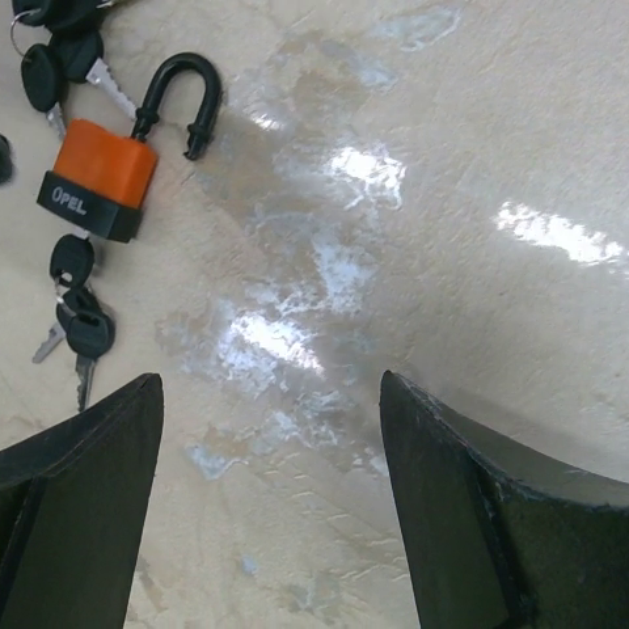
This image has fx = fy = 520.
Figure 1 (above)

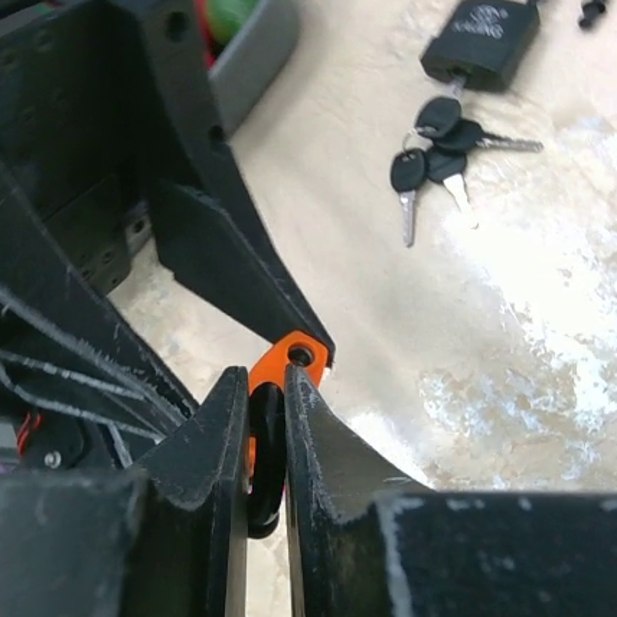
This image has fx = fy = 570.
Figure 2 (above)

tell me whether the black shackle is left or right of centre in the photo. Right.
